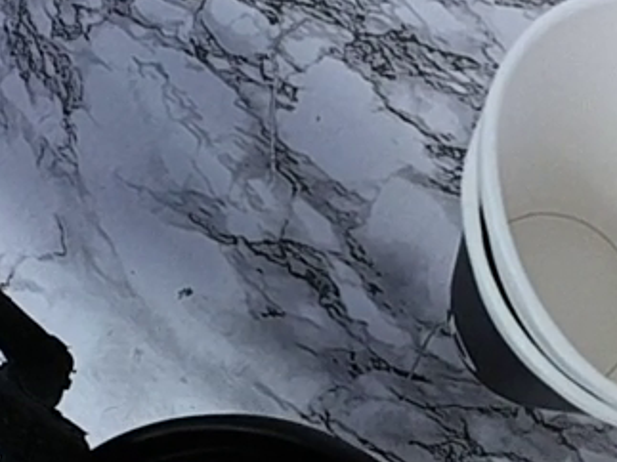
depth of point (96, 50)
0.27 m
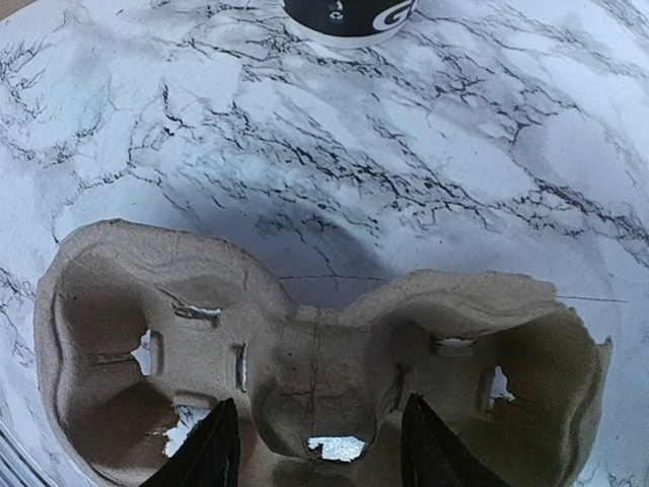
depth of point (151, 404)
0.13 m
